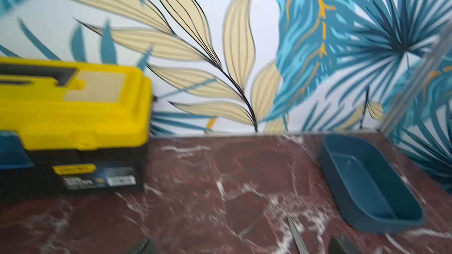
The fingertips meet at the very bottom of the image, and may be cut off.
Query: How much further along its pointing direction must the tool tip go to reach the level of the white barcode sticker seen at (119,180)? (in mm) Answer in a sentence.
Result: To be level with the white barcode sticker seen at (119,180), the gripper must still advance 224 mm.
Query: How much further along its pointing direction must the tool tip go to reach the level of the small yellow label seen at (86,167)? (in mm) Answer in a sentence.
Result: To be level with the small yellow label seen at (86,167), the gripper must still advance 204 mm.
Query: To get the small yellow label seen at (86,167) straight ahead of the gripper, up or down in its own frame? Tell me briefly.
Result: It's down in the gripper's frame.
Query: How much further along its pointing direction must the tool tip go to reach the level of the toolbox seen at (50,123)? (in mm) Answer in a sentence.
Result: To be level with the toolbox seen at (50,123), the gripper must still advance 184 mm.
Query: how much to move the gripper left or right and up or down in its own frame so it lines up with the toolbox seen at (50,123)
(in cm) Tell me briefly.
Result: Move 25.6 cm left and 3.0 cm down.
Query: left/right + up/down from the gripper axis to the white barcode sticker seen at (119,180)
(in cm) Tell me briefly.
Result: Move the gripper 21.9 cm left and 15.5 cm down.
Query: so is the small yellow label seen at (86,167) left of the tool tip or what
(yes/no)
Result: yes
